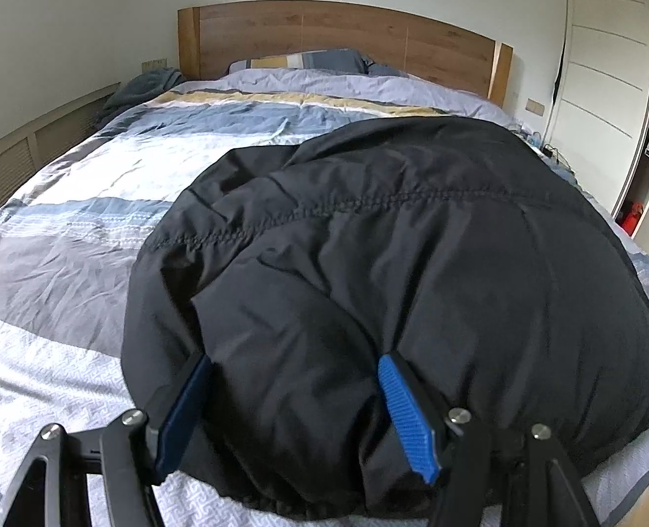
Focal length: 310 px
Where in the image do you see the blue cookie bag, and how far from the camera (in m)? no blue cookie bag in view
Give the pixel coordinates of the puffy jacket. (399, 265)
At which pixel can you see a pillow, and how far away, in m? (301, 62), 1.260 metres
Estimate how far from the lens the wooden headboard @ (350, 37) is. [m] 1.263
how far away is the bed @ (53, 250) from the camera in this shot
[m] 0.283
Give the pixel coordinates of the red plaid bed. no red plaid bed visible
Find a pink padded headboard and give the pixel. pink padded headboard not visible
